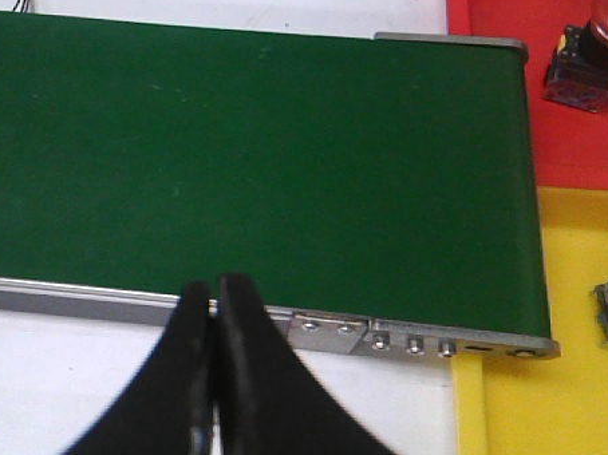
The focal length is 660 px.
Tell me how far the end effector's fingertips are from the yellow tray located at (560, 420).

0.286m

